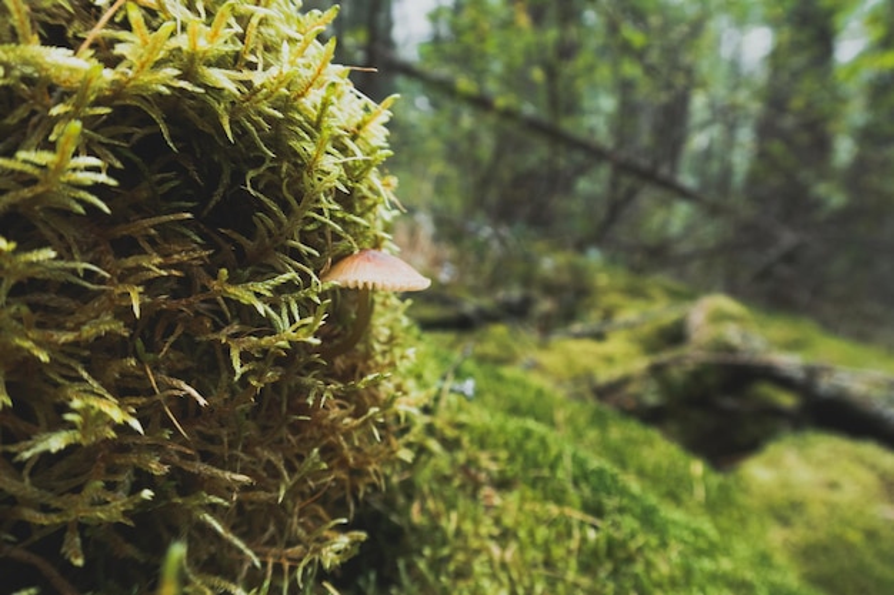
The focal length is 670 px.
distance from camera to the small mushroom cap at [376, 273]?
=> 8.9 cm
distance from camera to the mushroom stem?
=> 9.8 cm
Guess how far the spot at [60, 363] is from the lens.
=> 7.5 cm
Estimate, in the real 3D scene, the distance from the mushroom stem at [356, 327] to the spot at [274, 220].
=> 2.0 cm
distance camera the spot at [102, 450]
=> 7.7 cm
